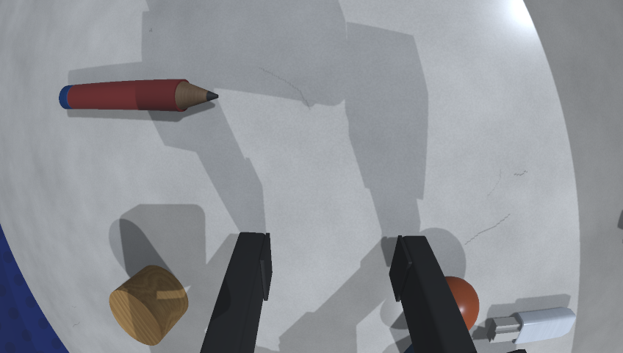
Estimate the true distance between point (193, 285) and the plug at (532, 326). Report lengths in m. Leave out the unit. 0.182
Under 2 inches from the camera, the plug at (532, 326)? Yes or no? no
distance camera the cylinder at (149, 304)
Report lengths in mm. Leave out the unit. 122
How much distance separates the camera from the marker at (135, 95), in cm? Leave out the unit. 11.3
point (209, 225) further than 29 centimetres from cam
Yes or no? no
